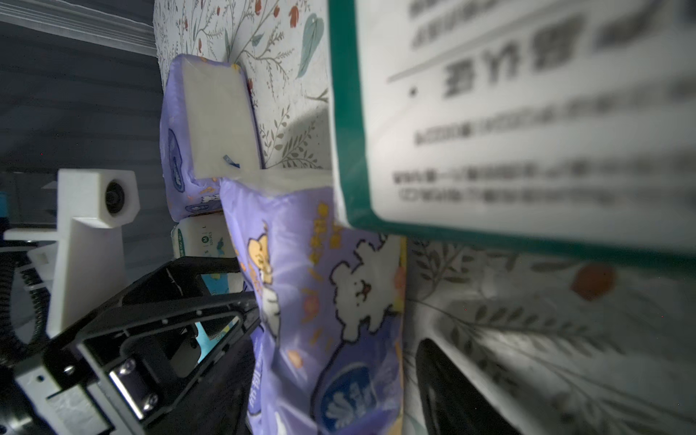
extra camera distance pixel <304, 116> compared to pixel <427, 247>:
5.5 cm.
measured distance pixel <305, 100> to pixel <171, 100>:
10.5 cm.
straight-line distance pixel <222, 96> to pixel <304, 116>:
8.5 cm.
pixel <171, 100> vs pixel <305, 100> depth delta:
2.5 cm.
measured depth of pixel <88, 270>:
13.4 cm.
